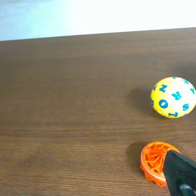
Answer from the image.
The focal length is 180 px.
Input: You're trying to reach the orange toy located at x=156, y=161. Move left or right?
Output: right
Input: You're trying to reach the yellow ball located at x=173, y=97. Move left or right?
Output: right
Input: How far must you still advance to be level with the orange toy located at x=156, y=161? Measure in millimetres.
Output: ~89 millimetres
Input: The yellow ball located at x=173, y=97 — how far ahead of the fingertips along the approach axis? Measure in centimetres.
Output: ~16.0 centimetres
